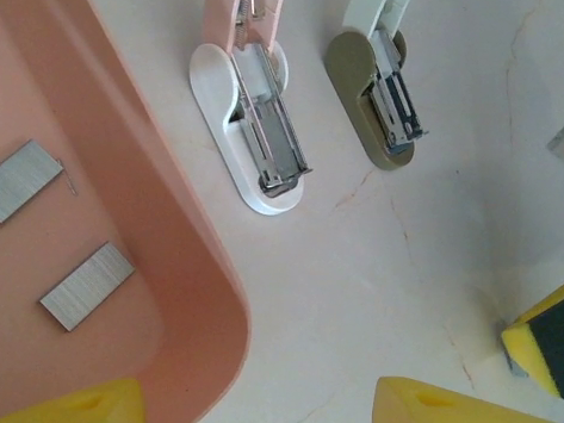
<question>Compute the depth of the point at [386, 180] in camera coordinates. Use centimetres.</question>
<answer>Estimated at 22.9cm.</answer>
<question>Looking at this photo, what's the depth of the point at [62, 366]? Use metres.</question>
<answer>Approximately 0.128m.</answer>
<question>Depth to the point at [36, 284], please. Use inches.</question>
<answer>It's roughly 5.1in from the lens.</answer>
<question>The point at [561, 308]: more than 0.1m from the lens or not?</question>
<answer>yes</answer>
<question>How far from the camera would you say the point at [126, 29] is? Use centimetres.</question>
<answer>16.6cm or so.</answer>
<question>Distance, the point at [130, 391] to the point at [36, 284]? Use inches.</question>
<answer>~2.5in</answer>
